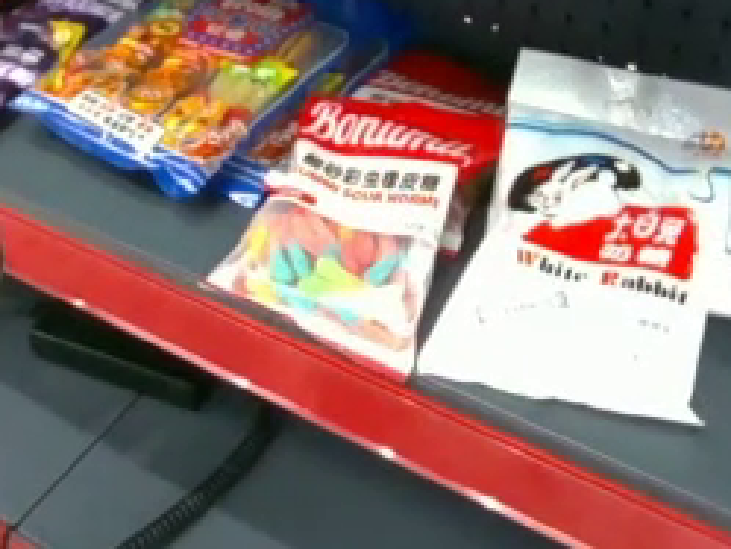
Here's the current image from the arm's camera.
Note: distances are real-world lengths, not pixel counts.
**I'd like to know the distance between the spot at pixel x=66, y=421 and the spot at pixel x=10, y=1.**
~42.8 cm

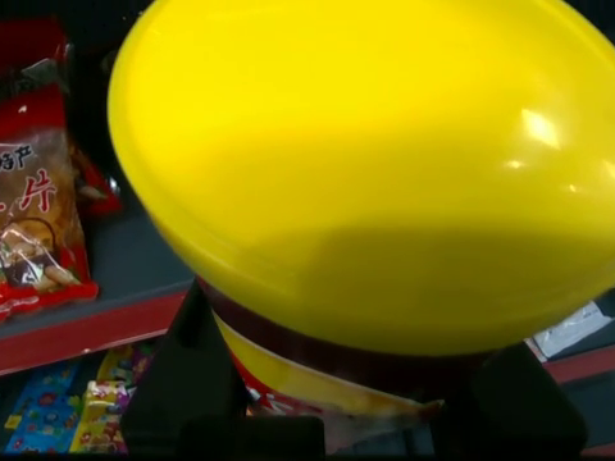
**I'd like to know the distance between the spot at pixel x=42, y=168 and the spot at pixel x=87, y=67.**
~17.1 cm

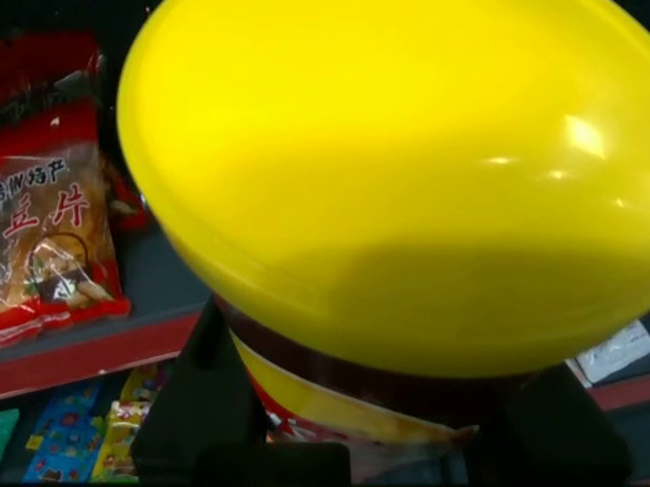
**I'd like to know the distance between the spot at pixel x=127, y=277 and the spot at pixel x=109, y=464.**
~44.7 cm

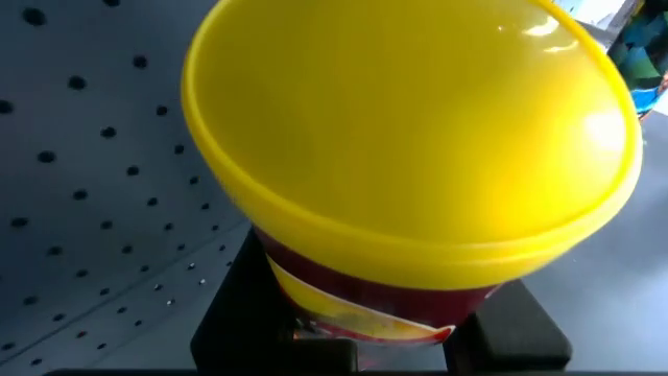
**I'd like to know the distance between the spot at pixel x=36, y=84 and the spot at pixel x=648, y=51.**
~45.5 cm

